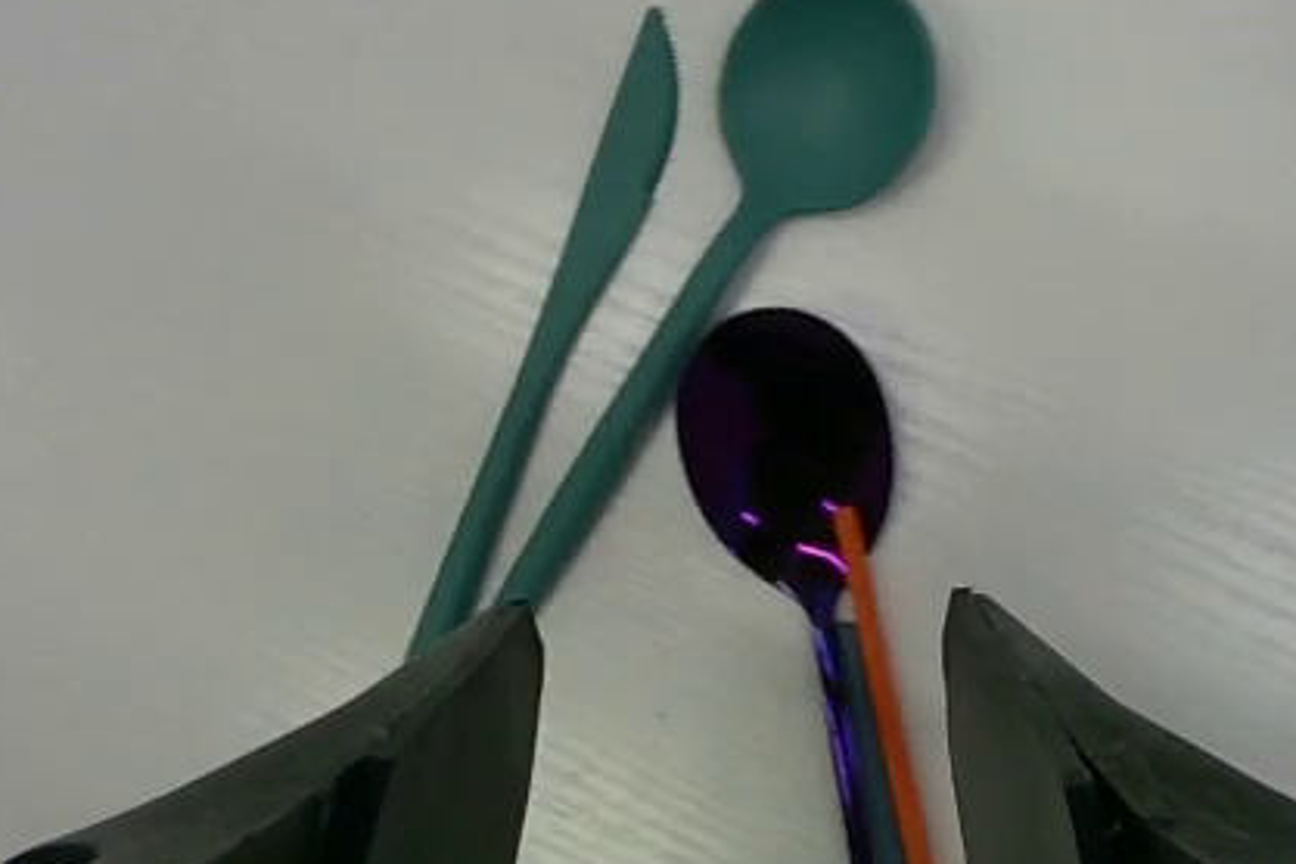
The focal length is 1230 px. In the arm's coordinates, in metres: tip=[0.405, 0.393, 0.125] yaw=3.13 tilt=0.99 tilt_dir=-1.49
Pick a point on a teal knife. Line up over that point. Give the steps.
Teal knife: pixel (635, 144)
Going straight down, the gripper lands at: (820, 616)
Gap right in the image ≈ -0.034 m
Gap up in the image ≈ 0.091 m
Image right, in the arm's axes = (cos(yaw), sin(yaw)) = (cos(3.13), sin(3.13)) = (-1.000, 0.012)
Image up, in the arm's axes = (-sin(yaw), cos(yaw)) = (-0.012, -1.000)
Move = gap right × image right + gap up × image up = -0.034 × (-1.000, 0.012) + 0.091 × (-0.012, -1.000) = (0.033, -0.091) m
New position = tip + move = (0.405, 0.393) + (0.033, -0.091) = (0.438, 0.302) m
Distance to move = √(0.033² + (-0.091)²) = 0.097 m
Lined up before the move (within 0.02 m)? 0.097 ≥ 0.02, so no
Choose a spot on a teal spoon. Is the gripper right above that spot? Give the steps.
Teal spoon: pixel (828, 69)
Going straight down, the gripper lands at: (820, 616)
Gap right in the image ≈ 0.005 m
Gap up in the image ≈ 0.097 m
Image right, in the arm's axes = (cos(yaw), sin(yaw)) = (cos(3.13), sin(3.13)) = (-1.000, 0.012)
Image up, in the arm's axes = (-sin(yaw), cos(yaw)) = (-0.012, -1.000)
Move = gap right × image right + gap up × image up = 0.005 × (-1.000, 0.012) + 0.097 × (-0.012, -1.000) = (-0.006, -0.097) m
New position = tip + move = (0.405, 0.393) + (-0.006, -0.097) = (0.399, 0.296) m
Distance to move = √((-0.006)² + (-0.097)²) = 0.097 m
Lined up (within 0.02 m)? 0.097 ≥ 0.02, so no
